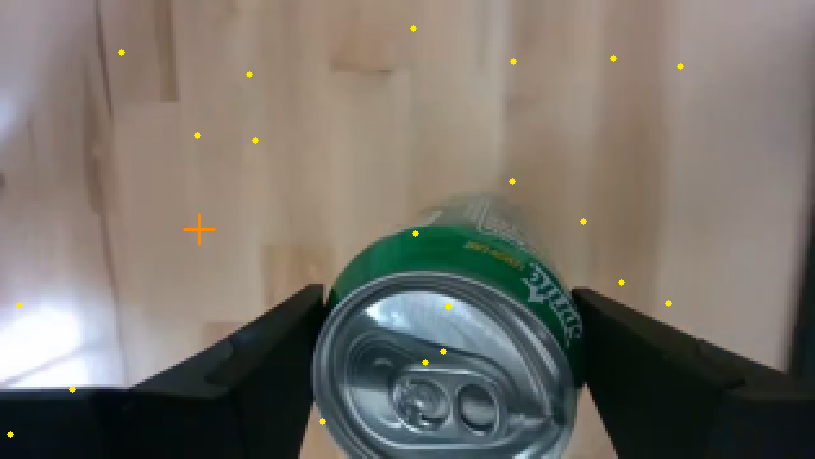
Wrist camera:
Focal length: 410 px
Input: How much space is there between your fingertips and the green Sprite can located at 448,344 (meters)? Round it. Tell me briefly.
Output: 0.03 meters away.
